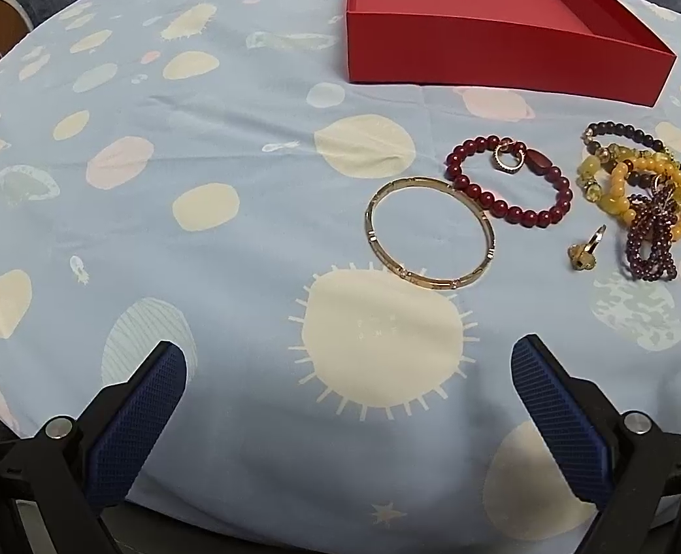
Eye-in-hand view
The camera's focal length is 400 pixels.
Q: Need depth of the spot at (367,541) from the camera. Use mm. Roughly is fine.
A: Approximately 114 mm.
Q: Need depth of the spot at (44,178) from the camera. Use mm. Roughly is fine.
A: Approximately 210 mm.
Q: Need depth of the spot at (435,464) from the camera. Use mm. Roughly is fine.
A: Approximately 125 mm.
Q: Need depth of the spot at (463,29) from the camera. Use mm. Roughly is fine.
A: Approximately 198 mm.
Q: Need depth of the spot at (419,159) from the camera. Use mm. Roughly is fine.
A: Approximately 199 mm.
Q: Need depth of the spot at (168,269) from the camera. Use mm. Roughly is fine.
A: Approximately 171 mm.
